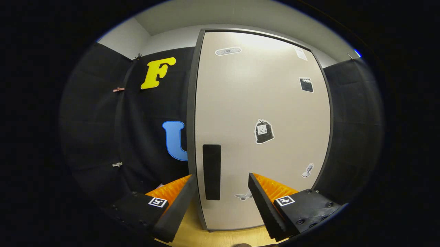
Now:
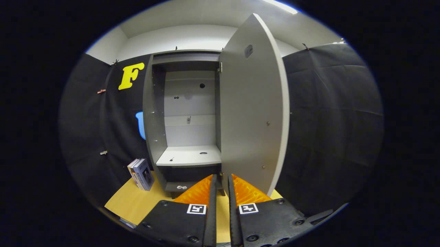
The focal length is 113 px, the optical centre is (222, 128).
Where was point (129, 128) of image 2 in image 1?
[153, 139]
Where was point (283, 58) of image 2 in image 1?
[325, 68]
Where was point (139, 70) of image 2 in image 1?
[169, 66]
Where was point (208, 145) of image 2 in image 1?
hidden
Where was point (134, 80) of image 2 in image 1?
[163, 78]
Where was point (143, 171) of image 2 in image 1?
hidden
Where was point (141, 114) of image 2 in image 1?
[171, 123]
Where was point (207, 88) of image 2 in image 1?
hidden
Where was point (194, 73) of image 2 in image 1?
hidden
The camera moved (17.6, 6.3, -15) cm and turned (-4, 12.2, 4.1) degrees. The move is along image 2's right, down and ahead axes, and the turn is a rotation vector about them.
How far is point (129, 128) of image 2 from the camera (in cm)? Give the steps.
Same point in image 1: (153, 139)
Lens distortion: too large to triangulate
Depth: about 71.7 cm
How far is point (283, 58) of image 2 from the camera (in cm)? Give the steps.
Same point in image 1: (325, 68)
Lens distortion: too large to triangulate
Depth: about 90.1 cm
